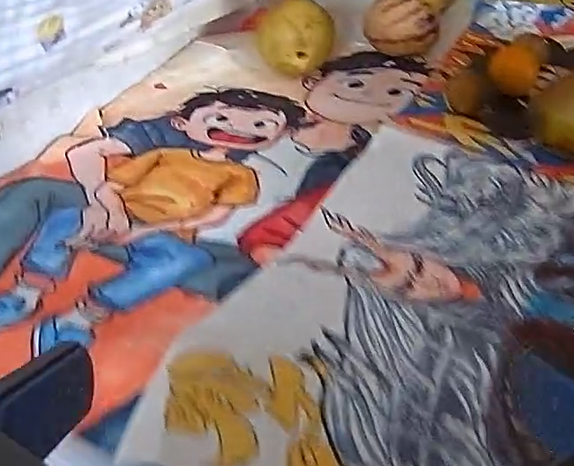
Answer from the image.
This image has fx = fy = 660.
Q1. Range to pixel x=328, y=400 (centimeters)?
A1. 21.2 cm or so.

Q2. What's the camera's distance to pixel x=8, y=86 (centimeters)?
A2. The depth is 27.1 cm.

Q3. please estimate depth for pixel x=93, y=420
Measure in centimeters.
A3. Approximately 21.1 cm.

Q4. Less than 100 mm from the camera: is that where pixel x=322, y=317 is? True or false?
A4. false

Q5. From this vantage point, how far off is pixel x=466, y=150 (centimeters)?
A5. Around 35.1 cm.

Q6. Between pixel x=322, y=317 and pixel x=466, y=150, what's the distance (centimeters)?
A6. Approximately 15.2 cm.

